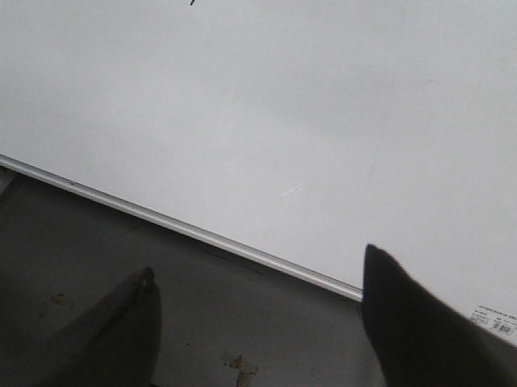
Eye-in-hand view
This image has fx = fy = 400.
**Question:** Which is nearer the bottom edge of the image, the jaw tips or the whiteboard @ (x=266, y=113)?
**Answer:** The jaw tips are closer to the bottom edge than the whiteboard @ (x=266, y=113).

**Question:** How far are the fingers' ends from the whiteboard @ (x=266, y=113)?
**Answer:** 0.305 m away.

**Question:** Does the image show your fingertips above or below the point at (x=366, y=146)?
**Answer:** The fingertips appear below the point at (x=366, y=146) in the image.

